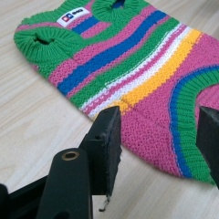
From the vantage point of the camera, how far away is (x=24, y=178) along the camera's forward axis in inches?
6.17

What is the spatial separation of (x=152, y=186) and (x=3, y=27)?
238mm

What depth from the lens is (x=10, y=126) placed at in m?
0.180

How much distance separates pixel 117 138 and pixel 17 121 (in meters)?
0.120

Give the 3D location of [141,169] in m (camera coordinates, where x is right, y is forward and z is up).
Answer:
(0.026, 0.152, -0.047)

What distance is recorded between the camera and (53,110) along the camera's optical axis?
18.6 centimetres

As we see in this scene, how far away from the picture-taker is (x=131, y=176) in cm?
15.0

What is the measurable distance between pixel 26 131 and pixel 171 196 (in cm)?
12.8

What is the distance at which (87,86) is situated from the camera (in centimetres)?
18.7

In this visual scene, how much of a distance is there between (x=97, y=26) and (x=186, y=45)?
106 mm

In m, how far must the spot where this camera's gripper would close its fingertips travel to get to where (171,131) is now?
0.054

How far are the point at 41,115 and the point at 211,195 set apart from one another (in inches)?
6.04

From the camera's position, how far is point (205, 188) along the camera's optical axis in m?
0.140

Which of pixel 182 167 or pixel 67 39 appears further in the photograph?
pixel 67 39

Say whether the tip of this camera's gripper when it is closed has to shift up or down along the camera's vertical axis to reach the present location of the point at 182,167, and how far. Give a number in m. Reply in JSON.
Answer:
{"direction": "down", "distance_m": 0.036}

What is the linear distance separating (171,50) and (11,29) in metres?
0.184

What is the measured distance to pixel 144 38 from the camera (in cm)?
21.8

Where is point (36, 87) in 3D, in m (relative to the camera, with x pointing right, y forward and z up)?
(-0.068, 0.200, 0.020)

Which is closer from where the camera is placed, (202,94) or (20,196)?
(20,196)

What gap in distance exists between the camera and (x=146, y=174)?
15.0 cm

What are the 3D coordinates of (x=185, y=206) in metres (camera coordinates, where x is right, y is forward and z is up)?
(0.055, 0.136, -0.070)

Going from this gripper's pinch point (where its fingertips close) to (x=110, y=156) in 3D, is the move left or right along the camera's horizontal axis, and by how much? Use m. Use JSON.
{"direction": "left", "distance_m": 0.028}

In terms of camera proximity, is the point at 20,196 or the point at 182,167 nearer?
the point at 20,196

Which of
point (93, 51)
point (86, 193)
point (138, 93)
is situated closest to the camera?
point (86, 193)

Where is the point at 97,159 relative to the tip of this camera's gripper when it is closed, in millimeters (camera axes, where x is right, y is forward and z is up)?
(-32, -35, -11)

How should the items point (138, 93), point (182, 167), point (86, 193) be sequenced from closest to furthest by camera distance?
point (86, 193) → point (182, 167) → point (138, 93)

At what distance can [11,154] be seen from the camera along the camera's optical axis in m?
0.167
